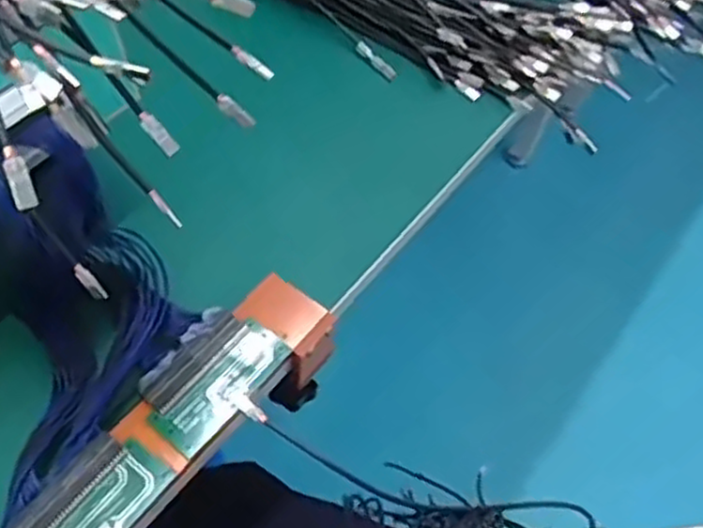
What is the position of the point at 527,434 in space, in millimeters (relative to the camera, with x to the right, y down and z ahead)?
(351, 346, 1551)

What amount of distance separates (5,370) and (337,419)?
106.7 cm

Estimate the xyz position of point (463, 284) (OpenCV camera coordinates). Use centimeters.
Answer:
(20.4, 3.8, 141.3)

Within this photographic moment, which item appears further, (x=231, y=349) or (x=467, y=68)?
(x=467, y=68)

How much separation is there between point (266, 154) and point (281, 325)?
0.901 feet

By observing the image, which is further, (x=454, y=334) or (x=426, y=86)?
(x=454, y=334)

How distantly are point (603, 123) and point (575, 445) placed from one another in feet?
2.259

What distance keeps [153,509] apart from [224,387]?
8.5 cm

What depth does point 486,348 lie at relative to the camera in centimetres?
146.7

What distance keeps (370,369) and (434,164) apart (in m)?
0.825

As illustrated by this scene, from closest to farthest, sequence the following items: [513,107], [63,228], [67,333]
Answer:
[63,228]
[67,333]
[513,107]

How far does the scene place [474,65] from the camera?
66.1 centimetres

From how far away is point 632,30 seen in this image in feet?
2.325

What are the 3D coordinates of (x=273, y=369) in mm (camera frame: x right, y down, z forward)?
(-51, 68, 473)

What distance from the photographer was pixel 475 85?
65.9 cm

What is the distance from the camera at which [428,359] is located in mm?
1476

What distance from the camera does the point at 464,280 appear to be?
4.623 feet

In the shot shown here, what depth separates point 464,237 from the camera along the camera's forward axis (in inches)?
52.90

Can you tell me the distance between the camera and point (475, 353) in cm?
147.2

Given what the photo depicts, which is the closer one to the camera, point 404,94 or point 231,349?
point 231,349

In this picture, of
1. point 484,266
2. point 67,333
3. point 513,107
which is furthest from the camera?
point 484,266

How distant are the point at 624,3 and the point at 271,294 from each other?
0.454 metres

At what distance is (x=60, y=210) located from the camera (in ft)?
1.315
